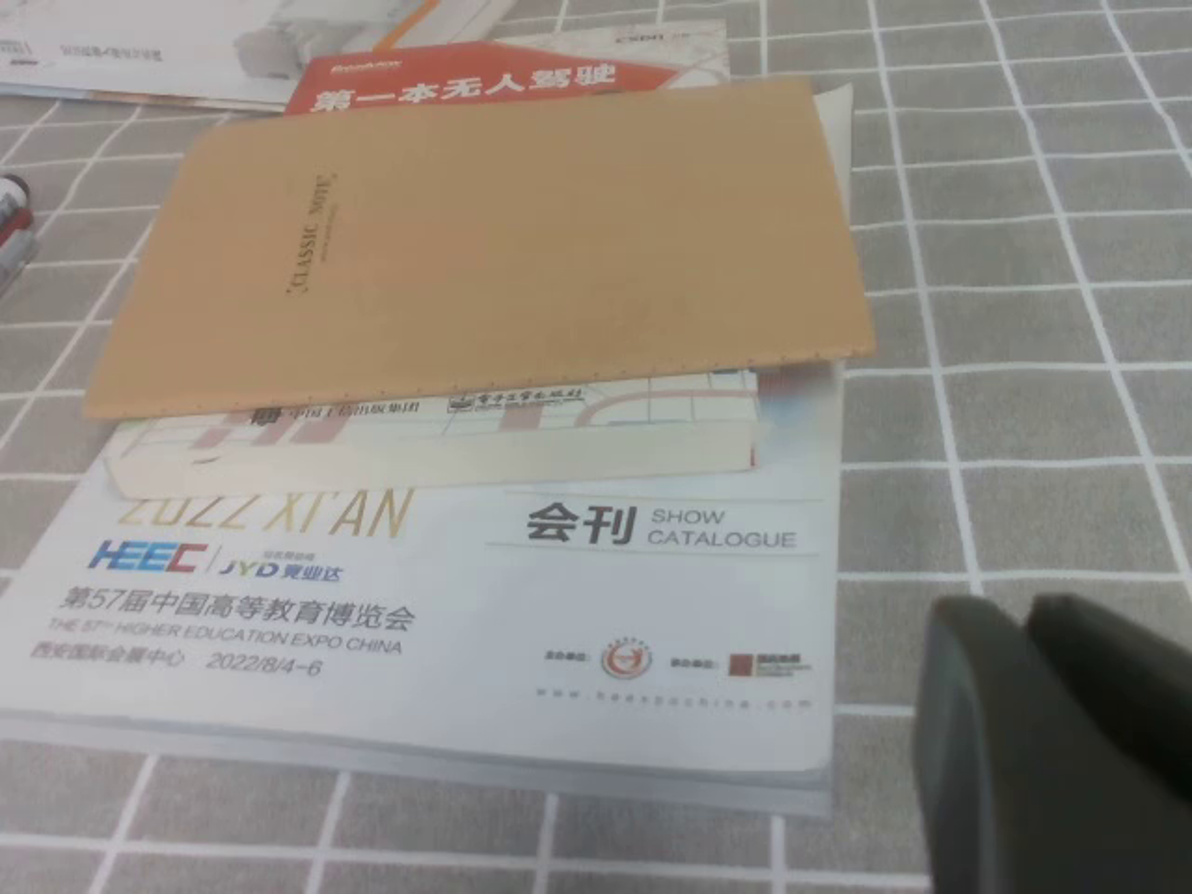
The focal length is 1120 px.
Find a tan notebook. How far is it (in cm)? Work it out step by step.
Pixel: (505, 231)
Opposite edges: (135, 272), (845, 217)
Size in pixels = sqrt((845 - 135)^2 + (272 - 217)^2) = 712 px
Real size ≈ 20.3 cm
Distance = focal length * real size / size in pixels = 1120 * 20.3 / 712 = 31.9 cm
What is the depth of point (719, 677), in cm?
24.5
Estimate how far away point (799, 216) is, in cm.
31.2
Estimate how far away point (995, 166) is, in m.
0.39
